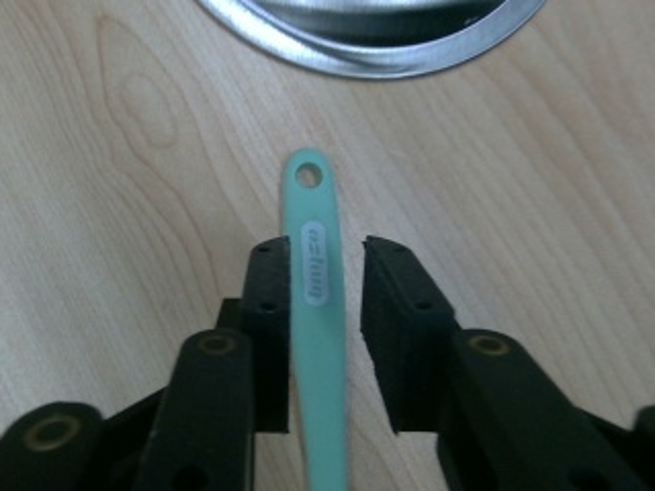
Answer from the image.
<question>Camera distance of the table at (11, 205) in cm? Answer in JSON.</question>
<answer>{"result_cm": 12.6}</answer>
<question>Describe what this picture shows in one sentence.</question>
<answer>A black two-jawed gripper is open around a mint-green handle with a hole at its end, on a light wood-grain surface with part of a round shiny metal object at the top.</answer>
<question>distance the teal handle at (314, 297) and the surface at (183, 191)
[cm] Answer in JSON.</question>
<answer>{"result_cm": 5.2}</answer>
<question>What's the depth to the surface at (136, 328) in cm? Answer in JSON.</question>
<answer>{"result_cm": 13.1}</answer>
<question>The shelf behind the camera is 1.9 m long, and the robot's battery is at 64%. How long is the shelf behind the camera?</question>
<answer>1.9 m</answer>
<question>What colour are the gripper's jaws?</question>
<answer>Black</answer>
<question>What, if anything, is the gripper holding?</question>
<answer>Nothing firmly; its jaws are open around a handle</answer>
